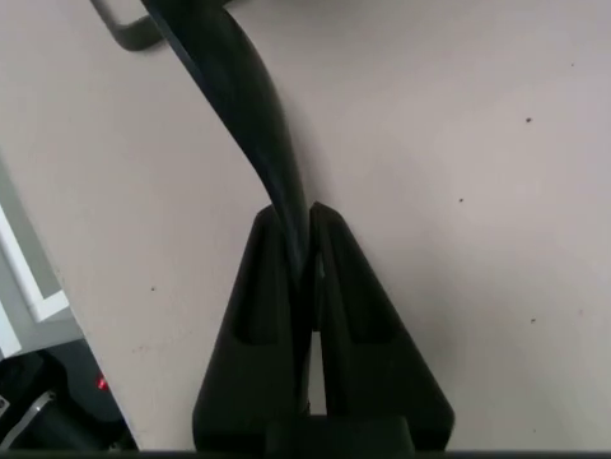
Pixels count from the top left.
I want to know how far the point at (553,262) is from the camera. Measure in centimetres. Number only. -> 13.2
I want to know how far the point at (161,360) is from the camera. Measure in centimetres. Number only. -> 11.7
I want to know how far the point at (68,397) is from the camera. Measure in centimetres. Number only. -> 64.5
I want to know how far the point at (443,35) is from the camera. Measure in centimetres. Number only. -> 14.0
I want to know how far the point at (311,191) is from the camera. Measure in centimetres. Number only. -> 12.8
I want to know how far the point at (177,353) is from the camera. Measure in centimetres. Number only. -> 11.8
